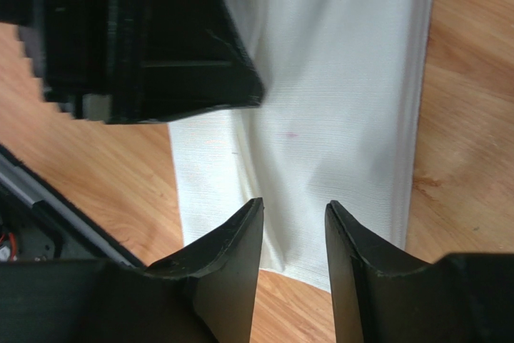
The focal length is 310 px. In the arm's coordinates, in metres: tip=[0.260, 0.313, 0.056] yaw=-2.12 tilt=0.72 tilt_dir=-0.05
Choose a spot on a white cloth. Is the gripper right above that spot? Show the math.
White cloth: pixel (313, 149)
Going straight down, the gripper lands at: (322, 179)
Gap right in the image ≈ -0.006 m
Gap up in the image ≈ 0.019 m
Image right, in the arm's axes = (cos(yaw), sin(yaw)) = (cos(-2.12), sin(-2.12)) = (-0.522, -0.853)
Image up, in the arm's axes = (-sin(yaw), cos(yaw)) = (0.853, -0.522)
Move = gap right * image right + gap up * image up = -0.006 * (-0.522, -0.853) + 0.019 * (0.853, -0.522) = (0.019, -0.005) m
Target = tip + move = (0.260, 0.313) + (0.019, -0.005) = (0.279, 0.308) m
Distance to move = sqrt(0.019^2 + (-0.005)^2) = 0.01965 m
Lined up (within 0.02 m)? 0.01965 < 0.02, so yes
